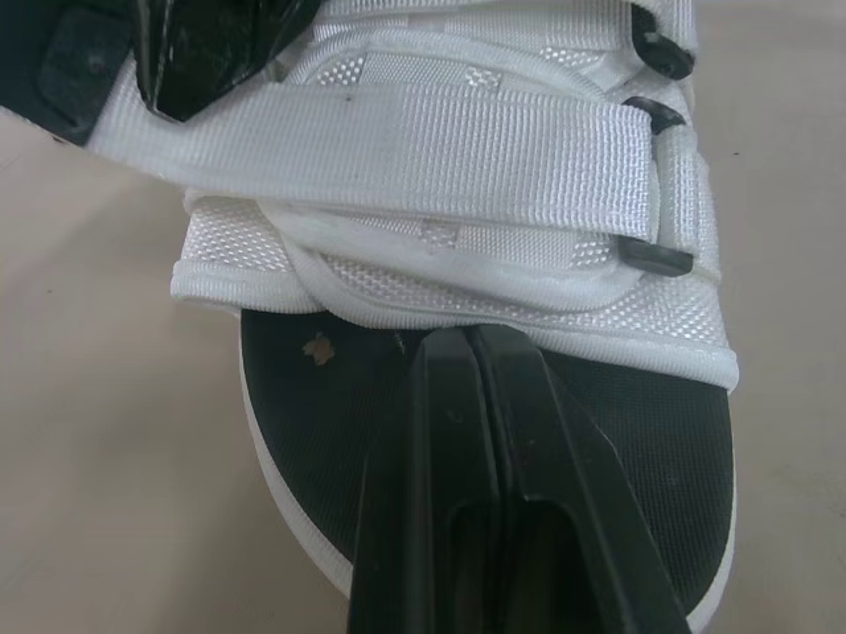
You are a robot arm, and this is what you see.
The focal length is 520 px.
The strap located at (509, 157) — how long is it (cm)? Tell me briefly.
=> close to 9.2 cm
What distance is the strap located at (509, 157) from the camera at (cm)? Tell me briefly.
=> Depth: 9.0 cm.
